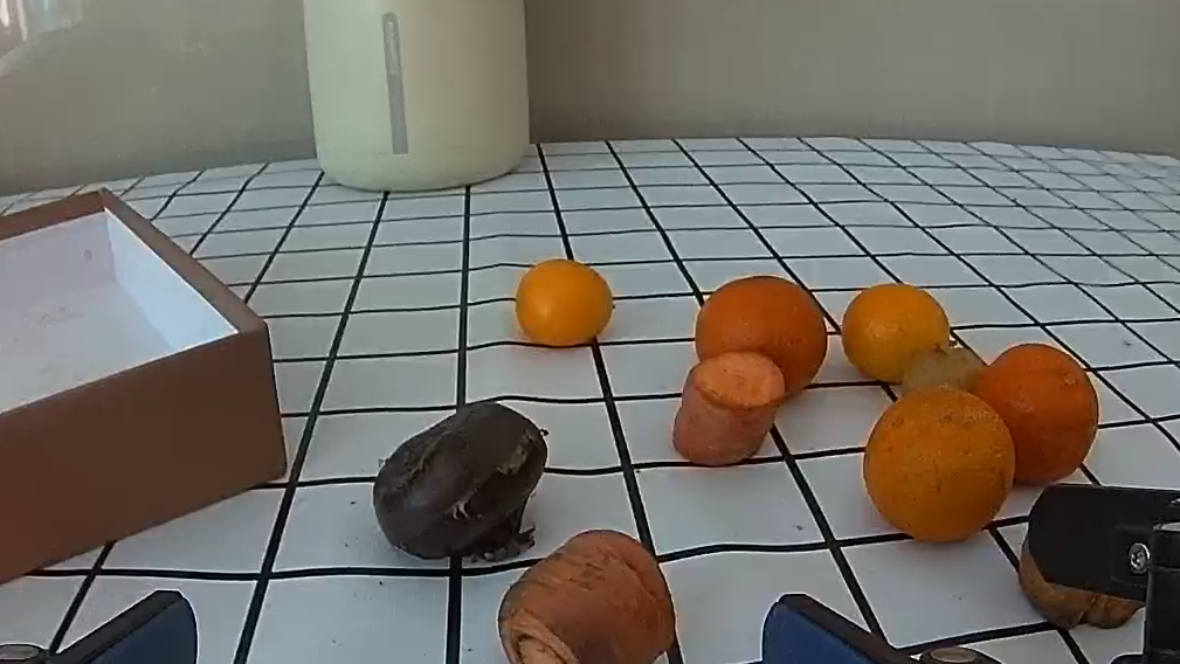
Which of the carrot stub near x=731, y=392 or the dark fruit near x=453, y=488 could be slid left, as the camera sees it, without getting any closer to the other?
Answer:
the dark fruit
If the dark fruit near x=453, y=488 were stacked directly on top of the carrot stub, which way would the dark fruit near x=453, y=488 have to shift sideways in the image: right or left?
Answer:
right
